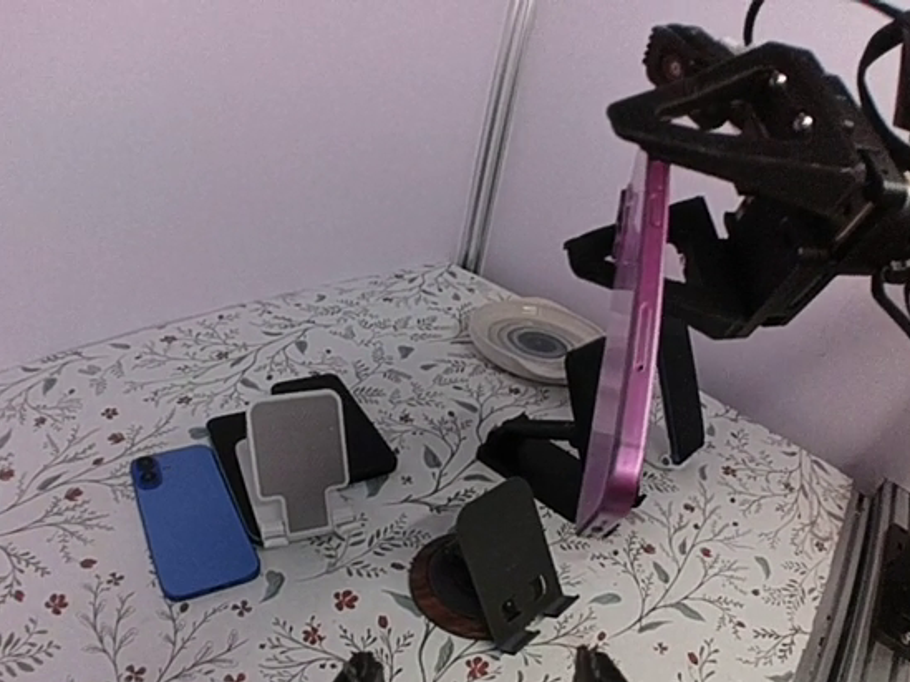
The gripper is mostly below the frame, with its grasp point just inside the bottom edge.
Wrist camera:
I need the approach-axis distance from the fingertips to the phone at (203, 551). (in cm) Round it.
20 cm

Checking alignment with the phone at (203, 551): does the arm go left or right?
left

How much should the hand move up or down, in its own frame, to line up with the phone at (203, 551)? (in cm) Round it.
down 16 cm

